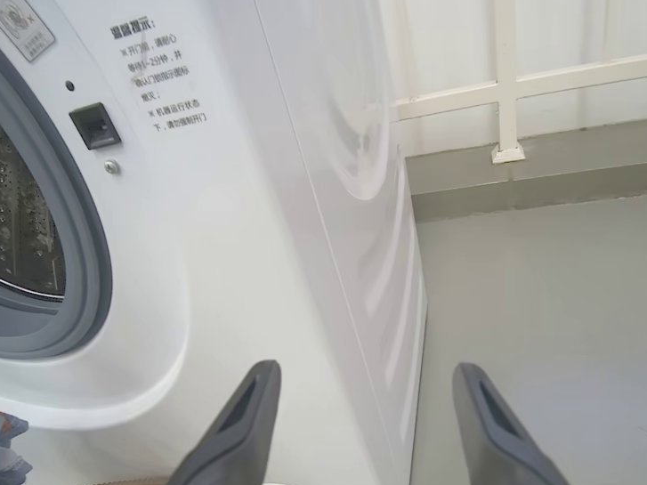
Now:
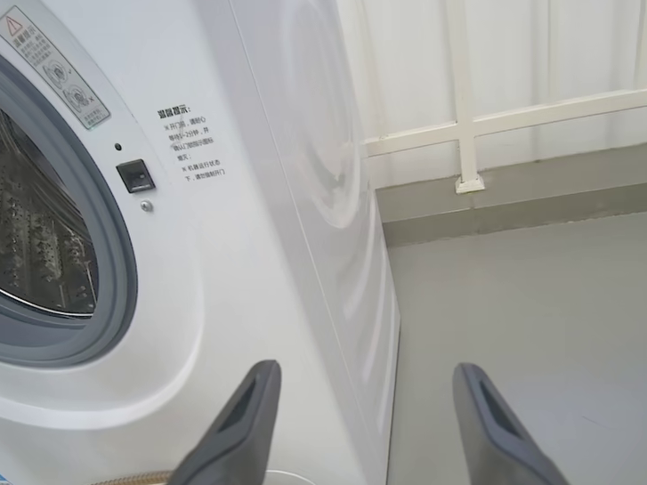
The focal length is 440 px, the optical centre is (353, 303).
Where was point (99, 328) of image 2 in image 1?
[72, 316]
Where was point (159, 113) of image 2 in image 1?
[113, 31]
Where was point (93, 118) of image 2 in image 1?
[36, 47]
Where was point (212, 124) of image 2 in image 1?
[186, 47]
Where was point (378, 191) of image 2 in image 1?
[408, 160]
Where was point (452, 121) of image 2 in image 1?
[492, 81]
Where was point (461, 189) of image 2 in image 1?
[498, 158]
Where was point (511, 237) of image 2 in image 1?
[551, 214]
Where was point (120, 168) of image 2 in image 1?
[75, 116]
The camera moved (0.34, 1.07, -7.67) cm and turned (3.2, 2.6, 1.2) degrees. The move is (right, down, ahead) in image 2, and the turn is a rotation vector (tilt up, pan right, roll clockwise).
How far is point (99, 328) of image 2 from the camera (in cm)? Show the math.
Same point in image 1: (72, 316)
Lens distortion: small
Without the rotation = (72, 316) rotated by (-3.2, -2.6, -1.2) degrees = (43, 348)
Parallax in x = 43 - 99 = -56 px
Pixels from centre = 43 - 353 = -310 px
Depth = (focal length · move right - pixels from centre · move ahead) / parallax = (440 · 0.34 - (-310) · (-7.67)) / (-56) = (149.6 - 2377.7) / (-56) = -2228.1 / (-56) = 39.8 cm
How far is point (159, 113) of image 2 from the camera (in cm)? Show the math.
Same point in image 1: (113, 31)
Lens distortion: too large to triangulate
Depth by eye ≈ 26.2 cm
